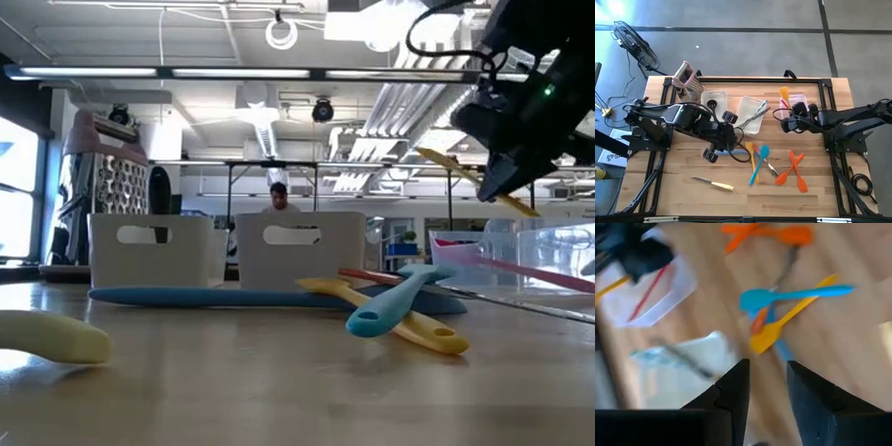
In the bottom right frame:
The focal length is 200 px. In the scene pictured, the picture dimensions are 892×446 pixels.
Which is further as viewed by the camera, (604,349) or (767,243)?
(604,349)

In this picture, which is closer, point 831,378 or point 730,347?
point 831,378

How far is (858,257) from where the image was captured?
36.0 cm

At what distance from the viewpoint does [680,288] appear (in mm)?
490

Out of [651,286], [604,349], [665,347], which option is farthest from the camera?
[604,349]

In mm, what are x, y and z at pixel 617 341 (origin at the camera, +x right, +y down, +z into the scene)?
(-337, 18, 547)

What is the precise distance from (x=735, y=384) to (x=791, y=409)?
1.115ft

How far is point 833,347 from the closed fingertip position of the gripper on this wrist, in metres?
0.295

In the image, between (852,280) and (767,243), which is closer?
(852,280)

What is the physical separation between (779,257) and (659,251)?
22.9cm

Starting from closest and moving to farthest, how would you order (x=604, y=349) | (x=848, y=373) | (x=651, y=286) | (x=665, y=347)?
(x=848, y=373), (x=665, y=347), (x=651, y=286), (x=604, y=349)

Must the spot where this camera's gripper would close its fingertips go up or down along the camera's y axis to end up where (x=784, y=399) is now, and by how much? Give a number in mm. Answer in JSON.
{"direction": "down", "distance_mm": 106}

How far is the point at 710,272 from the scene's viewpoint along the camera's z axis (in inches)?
18.33

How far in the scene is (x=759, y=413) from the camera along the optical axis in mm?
399

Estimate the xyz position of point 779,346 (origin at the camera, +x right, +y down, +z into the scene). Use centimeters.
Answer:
(7.1, 2.4, 39.0)

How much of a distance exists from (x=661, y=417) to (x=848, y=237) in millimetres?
442

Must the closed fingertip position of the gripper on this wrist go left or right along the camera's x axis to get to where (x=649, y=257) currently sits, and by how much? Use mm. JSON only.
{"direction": "left", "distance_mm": 150}

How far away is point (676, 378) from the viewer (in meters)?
0.471

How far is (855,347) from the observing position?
349 mm

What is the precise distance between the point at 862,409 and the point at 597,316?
690 mm

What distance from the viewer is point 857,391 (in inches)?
13.48

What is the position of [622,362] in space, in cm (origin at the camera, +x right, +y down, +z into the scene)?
(-31.4, 7.4, 53.4)

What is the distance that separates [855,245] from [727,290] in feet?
0.879

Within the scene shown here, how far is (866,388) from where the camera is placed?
1.108 feet

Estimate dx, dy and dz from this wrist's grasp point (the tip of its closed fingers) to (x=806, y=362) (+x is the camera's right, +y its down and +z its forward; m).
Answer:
(0.104, 0.033, 0.268)

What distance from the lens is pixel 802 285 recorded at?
39.1 centimetres

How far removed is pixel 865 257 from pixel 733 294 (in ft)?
0.875
